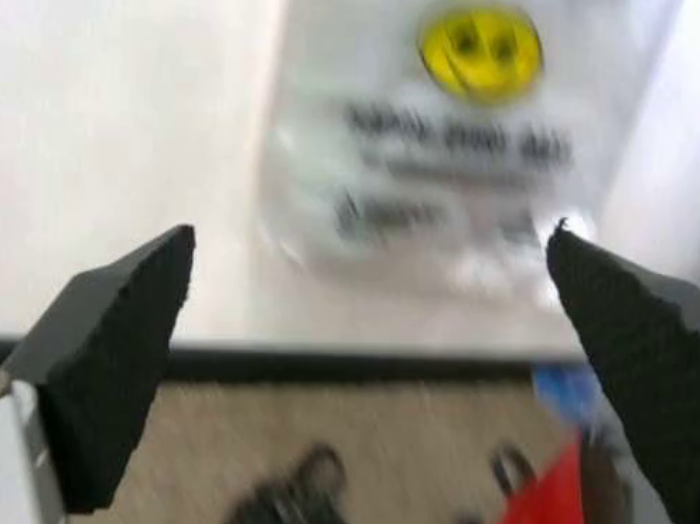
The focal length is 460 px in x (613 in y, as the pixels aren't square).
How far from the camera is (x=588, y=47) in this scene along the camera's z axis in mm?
407

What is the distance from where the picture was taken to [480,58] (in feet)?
1.296

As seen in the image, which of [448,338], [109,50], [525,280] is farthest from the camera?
[448,338]

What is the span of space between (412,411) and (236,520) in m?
0.262

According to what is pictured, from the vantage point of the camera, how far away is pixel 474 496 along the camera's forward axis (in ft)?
1.925

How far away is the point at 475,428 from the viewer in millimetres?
652

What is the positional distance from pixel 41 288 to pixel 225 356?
0.666 ft

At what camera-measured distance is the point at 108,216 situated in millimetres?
421

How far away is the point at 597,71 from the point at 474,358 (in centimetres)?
36.9

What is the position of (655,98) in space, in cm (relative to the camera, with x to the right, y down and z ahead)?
(34.8, -14.0, 52.9)

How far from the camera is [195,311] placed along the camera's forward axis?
0.508 meters

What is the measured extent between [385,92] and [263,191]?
124 millimetres

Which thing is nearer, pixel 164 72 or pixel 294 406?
pixel 164 72

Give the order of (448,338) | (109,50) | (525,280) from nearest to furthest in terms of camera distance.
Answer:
1. (109,50)
2. (525,280)
3. (448,338)

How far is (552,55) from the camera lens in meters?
0.405

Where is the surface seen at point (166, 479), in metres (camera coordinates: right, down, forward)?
(-0.193, 0.171, 0.477)

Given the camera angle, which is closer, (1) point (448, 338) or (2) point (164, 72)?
(2) point (164, 72)

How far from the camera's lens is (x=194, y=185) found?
0.429 m

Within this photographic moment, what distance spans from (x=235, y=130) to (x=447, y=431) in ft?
1.370

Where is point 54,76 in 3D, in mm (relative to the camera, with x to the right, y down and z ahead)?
(-234, -110, 348)

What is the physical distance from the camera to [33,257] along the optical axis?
16.63 inches

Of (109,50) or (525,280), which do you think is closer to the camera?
(109,50)

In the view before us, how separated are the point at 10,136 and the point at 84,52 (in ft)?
0.284
